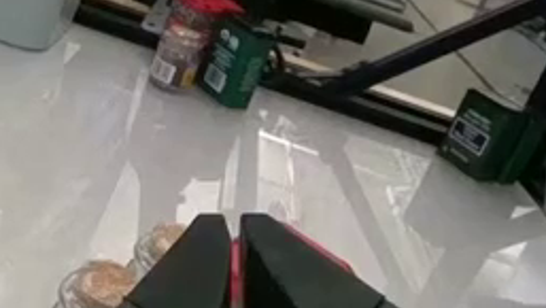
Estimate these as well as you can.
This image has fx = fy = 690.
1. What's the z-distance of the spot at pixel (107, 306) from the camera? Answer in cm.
25.5 cm
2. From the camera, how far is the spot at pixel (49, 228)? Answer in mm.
373 mm
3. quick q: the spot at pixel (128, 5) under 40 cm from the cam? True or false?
False
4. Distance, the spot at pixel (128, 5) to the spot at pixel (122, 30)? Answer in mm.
56 mm
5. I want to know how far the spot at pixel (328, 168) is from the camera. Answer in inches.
24.2 in
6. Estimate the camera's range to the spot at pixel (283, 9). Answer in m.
1.072 m
